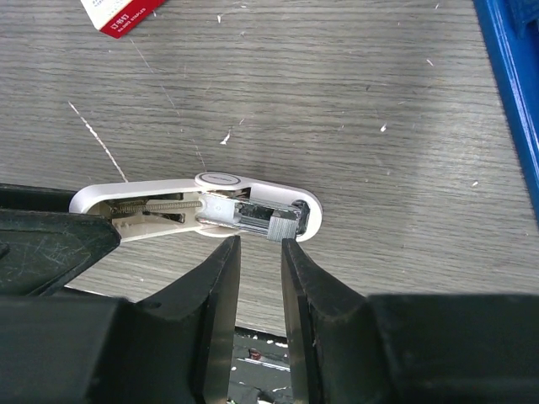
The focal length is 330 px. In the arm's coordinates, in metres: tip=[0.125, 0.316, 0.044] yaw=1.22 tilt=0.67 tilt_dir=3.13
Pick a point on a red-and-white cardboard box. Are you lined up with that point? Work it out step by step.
Red-and-white cardboard box: at (114, 17)
Going straight down, the gripper lands at: (266, 237)
Gap right in the image ≈ -0.074 m
Gap up in the image ≈ 0.103 m
Image right, in the arm's axes = (cos(yaw), sin(yaw)) = (cos(1.22), sin(1.22)) = (0.344, 0.939)
Image up, in the arm's axes = (-sin(yaw), cos(yaw)) = (-0.939, 0.344)
Move = gap right * image right + gap up * image up = -0.074 * (0.344, 0.939) + 0.103 * (-0.939, 0.344) = (-0.122, -0.034) m
New position = tip + move = (0.125, 0.316) + (-0.122, -0.034) = (0.003, 0.282) m
Distance to move = sqrt((-0.122)^2 + (-0.034)^2) = 0.127 m
Lined up (within 0.02 m)? 0.127 >= 0.02, so no
